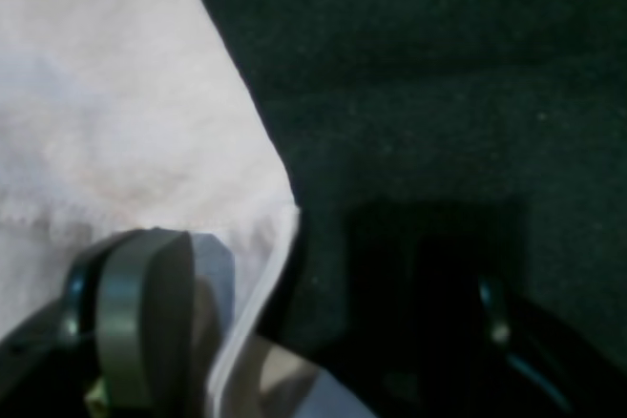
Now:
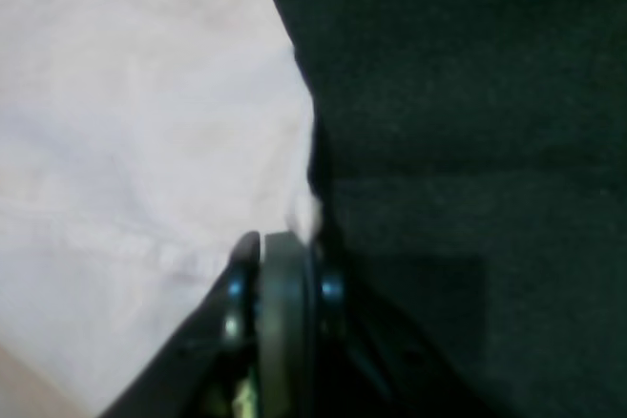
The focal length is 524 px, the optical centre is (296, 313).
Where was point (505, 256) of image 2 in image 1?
[485, 174]
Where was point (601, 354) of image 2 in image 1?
[606, 285]
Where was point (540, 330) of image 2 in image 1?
[532, 261]
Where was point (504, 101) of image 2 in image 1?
out of view
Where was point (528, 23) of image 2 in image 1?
out of view
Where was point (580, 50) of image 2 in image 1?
out of view
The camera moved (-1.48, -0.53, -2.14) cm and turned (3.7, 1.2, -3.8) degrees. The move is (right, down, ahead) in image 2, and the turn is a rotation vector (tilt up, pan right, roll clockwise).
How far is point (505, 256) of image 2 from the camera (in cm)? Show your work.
Same point in image 1: (485, 174)
Lens distortion: small
Corrected for the turn = (485, 174) rotated by (-3.7, -1.2, 3.8) degrees = (478, 223)
Shift in y = 223 - 256 = -33 px
Pixels from centre = 223 - 313 = -90 px
Depth = (focal length * move down - pixels from centre * move ahead) / shift = (524 * (-0.53) - (-90) * (-2.14)) / (-33) = (-277.72 - 192.6) / (-33) = -470.32 / (-33) = 14.3 cm
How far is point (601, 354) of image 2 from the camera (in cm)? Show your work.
Same point in image 1: (606, 285)
Lens distortion: small
Corrected for the turn = (606, 285) rotated by (-3.7, -1.2, 3.8) degrees = (591, 339)
Shift in y = 339 - 354 = -15 px
Pixels from centre = 339 - 313 = 26 px
Depth = (focal length * move down - pixels from centre * move ahead) / shift = (524 * (-0.53) - 26 * (-2.14)) / (-15) = (-277.72 - (-55.64)) / (-15) = -222.08 / (-15) = 14.8 cm
